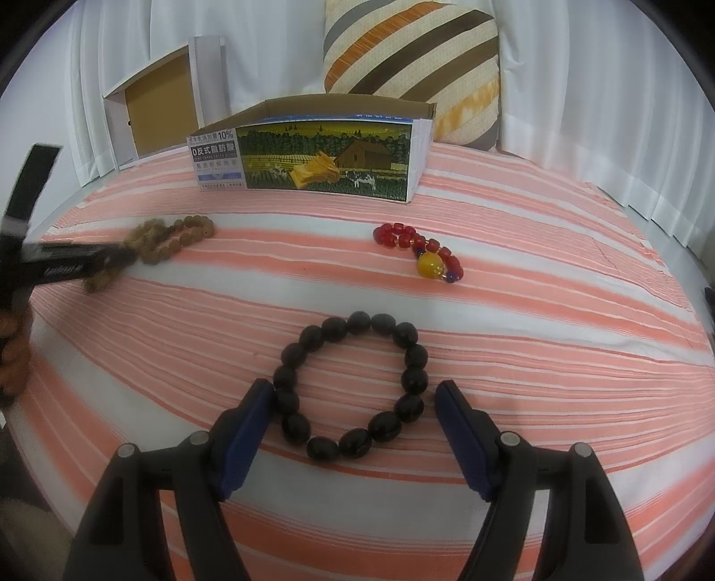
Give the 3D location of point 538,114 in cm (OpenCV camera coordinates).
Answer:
(40.5, -42.2, 37.9)

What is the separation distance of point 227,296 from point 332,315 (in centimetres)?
7.1

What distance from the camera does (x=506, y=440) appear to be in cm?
6.8

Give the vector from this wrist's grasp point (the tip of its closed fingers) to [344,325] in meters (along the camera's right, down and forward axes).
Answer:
(-0.005, -0.028, 0.010)

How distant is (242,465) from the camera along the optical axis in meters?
0.071

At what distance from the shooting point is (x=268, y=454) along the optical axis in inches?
3.87

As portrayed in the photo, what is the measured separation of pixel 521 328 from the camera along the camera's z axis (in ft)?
0.476

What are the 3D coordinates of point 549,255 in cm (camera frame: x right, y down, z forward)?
(18.3, -4.9, 20.3)

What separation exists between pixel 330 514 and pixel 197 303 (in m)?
0.145

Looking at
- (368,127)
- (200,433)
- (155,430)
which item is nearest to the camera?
(200,433)

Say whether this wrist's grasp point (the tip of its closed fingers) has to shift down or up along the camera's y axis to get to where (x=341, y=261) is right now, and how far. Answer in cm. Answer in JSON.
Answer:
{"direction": "up", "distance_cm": 6.9}

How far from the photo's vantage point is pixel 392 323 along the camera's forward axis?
5.49 inches

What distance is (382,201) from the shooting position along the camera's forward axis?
0.253 metres

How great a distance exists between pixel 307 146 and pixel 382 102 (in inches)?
7.80

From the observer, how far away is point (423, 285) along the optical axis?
6.71 inches

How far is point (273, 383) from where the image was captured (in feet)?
0.388

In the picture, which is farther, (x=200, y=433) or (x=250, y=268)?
(x=250, y=268)

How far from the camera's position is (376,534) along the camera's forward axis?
0.250ft

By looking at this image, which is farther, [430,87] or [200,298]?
[430,87]

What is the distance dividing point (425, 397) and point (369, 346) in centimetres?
3.9

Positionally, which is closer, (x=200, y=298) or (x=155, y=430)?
(x=155, y=430)

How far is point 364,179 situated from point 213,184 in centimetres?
19.5

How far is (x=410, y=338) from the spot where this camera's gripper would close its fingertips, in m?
0.034

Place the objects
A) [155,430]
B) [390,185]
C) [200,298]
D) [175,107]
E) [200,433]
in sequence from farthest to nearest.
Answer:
[175,107] → [390,185] → [200,298] → [155,430] → [200,433]

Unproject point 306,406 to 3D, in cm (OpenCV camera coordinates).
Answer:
(-2.0, 4.4, 11.5)

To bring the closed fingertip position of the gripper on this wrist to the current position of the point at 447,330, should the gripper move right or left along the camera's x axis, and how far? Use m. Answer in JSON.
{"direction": "right", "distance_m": 0.052}

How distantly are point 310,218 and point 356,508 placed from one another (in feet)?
0.709
